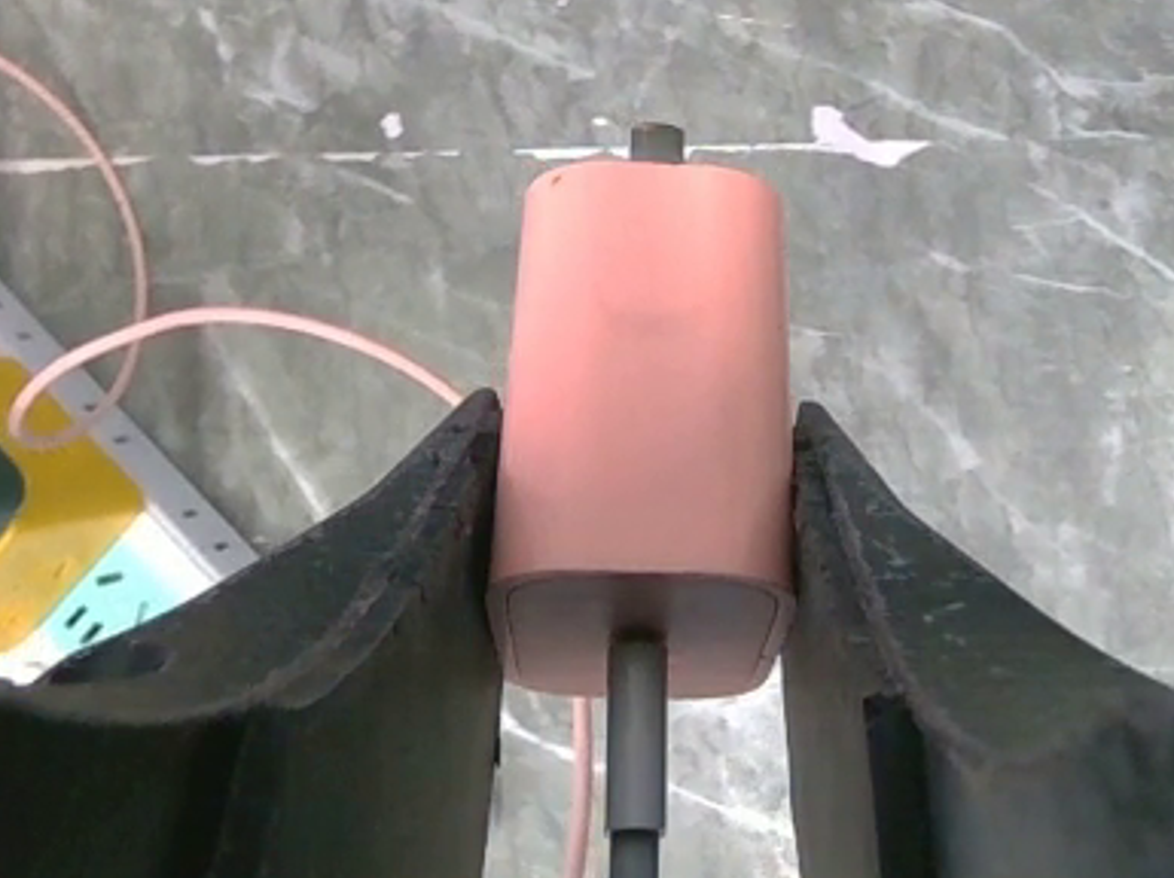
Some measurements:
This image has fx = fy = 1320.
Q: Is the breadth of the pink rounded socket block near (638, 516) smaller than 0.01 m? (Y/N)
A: N
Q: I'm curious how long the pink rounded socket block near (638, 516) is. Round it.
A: 0.04 m
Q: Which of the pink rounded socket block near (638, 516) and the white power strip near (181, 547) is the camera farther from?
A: The white power strip
